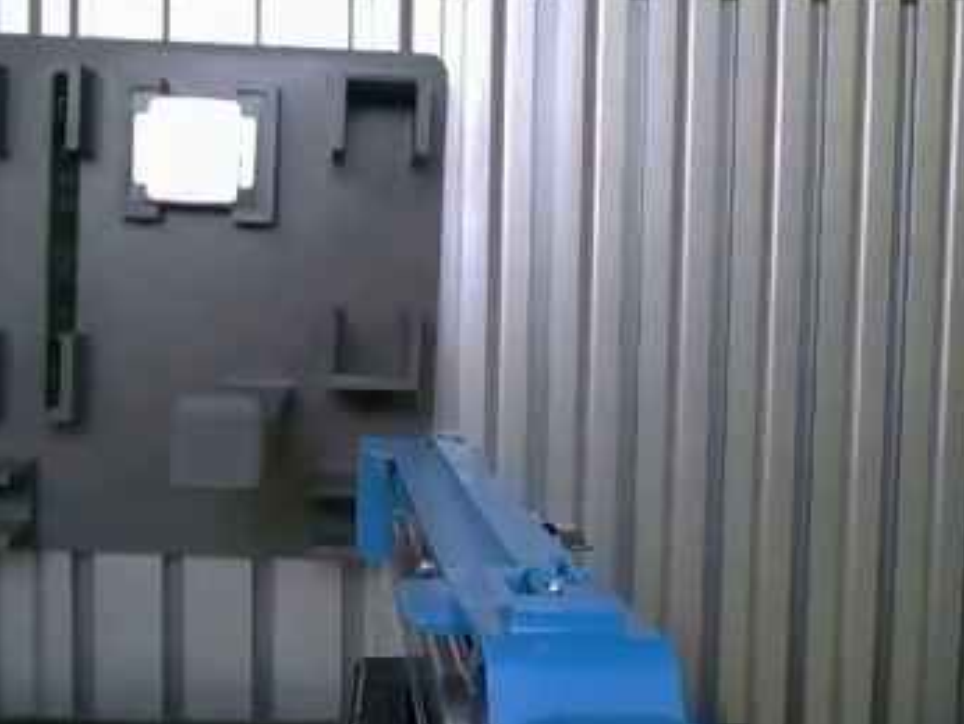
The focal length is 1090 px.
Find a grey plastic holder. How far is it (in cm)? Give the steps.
Position in the image: (199, 232)
Opposite edges: (180, 552), (202, 45)
Size in the image = √((202 - 180)² + (552 - 45)²) = 507 px
Physical size ≈ 21.5 cm
Distance = focal length · physical size / size in the image = 1090 · 21.5 / 507 = 46.2 cm
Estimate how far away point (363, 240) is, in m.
0.463
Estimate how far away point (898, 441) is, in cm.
48.6
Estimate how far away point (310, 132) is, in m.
0.460
